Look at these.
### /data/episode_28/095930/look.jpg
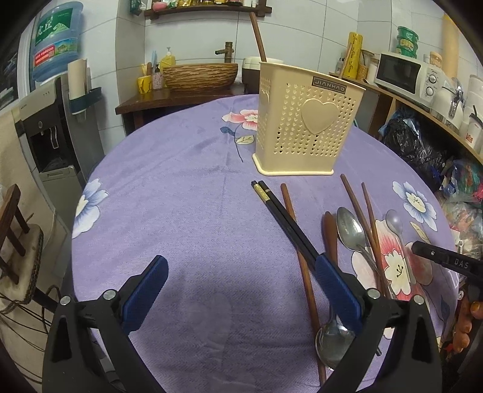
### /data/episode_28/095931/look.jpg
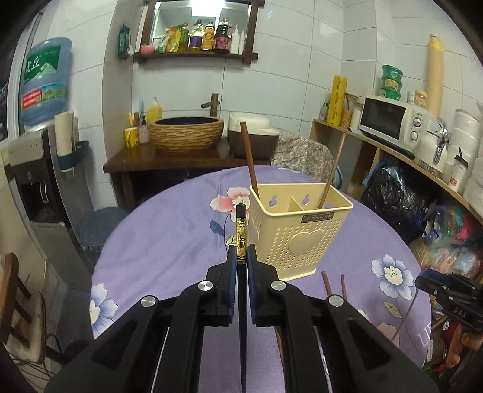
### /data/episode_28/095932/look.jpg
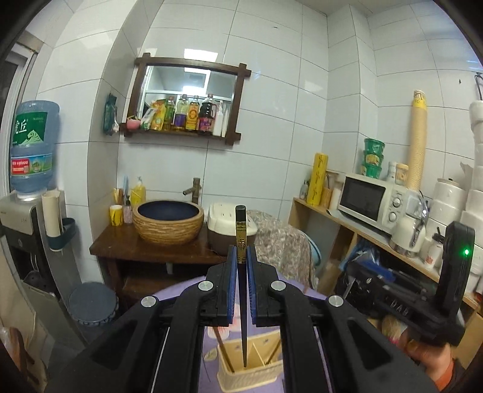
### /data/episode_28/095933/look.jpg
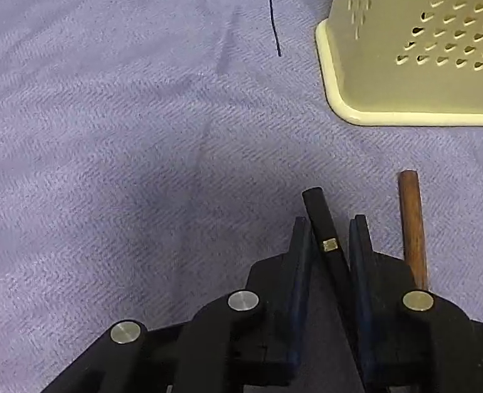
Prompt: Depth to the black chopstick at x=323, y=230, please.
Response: Somewhere near 0.131 m.

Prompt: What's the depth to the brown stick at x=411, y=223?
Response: The camera is 0.132 m from the brown stick at x=411, y=223.

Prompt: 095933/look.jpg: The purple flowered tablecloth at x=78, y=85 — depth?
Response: I'd say 0.150 m.

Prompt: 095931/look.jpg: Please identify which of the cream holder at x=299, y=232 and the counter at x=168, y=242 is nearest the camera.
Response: Looks like the cream holder.

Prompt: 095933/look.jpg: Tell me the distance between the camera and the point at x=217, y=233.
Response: It's 0.131 m away.

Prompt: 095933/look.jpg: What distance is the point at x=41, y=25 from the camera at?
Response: Roughly 0.163 m.

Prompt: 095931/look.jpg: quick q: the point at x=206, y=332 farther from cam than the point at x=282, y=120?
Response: no

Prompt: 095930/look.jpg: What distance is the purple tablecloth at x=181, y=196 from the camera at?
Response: The camera is 0.219 m from the purple tablecloth at x=181, y=196.

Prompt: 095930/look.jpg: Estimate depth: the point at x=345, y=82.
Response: It's 0.169 m away.

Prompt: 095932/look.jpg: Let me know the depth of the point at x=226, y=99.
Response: Close to 1.081 m.

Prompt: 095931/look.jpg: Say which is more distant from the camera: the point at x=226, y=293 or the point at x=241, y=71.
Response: The point at x=241, y=71 is the more distant one.

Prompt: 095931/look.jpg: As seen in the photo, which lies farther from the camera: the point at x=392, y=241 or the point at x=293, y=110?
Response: It would be the point at x=293, y=110.

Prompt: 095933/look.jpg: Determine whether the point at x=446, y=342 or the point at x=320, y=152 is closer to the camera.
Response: The point at x=446, y=342 is closer to the camera.

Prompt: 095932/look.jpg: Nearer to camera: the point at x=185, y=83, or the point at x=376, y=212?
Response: It looks like the point at x=376, y=212 is nearer.

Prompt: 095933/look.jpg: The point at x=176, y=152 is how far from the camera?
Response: Roughly 0.142 m from the viewpoint.

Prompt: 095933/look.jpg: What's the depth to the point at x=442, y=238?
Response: I'd estimate 0.134 m.

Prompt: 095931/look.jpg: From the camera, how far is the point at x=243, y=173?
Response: 0.604 m or so.

